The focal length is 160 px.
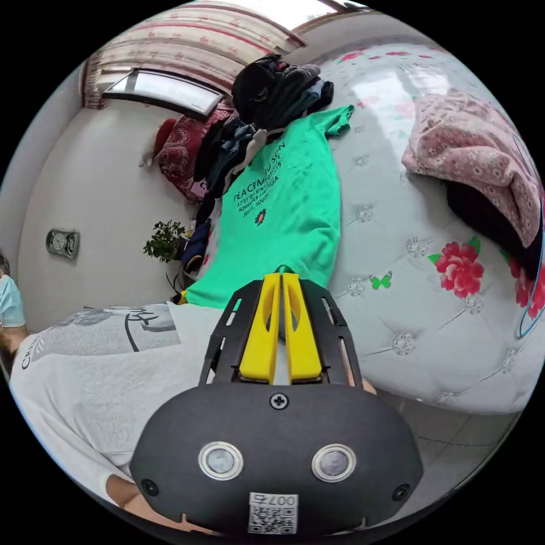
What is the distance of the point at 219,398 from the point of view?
44 mm

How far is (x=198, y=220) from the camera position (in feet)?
4.386

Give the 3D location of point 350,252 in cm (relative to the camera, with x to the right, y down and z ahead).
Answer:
(15.1, -5.0, 28.8)

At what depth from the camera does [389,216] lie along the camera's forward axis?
235 millimetres

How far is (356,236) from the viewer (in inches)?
11.13

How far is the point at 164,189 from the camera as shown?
1.417 metres

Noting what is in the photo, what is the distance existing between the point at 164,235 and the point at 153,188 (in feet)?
2.314

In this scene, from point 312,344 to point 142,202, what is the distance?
2.086m

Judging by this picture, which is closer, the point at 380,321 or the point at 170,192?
the point at 380,321

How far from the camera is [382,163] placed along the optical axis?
0.811 ft

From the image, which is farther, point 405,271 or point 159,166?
point 159,166

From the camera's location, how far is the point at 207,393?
0.149 ft

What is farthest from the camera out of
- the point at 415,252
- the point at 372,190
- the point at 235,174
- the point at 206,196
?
the point at 206,196

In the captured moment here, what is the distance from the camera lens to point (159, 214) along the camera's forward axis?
1446mm

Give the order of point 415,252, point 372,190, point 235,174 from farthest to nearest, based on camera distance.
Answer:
point 235,174, point 372,190, point 415,252

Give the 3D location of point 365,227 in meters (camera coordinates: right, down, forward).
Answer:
(0.180, -0.099, 0.271)

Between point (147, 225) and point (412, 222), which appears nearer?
point (412, 222)

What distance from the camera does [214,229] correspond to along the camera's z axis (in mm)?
1049

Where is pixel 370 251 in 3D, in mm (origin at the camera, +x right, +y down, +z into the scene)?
(177, -48, 258)

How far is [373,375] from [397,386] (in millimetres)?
46

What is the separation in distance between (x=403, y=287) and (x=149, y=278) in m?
2.031

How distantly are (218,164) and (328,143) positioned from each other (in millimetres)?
713

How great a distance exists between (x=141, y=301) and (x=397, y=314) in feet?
6.890
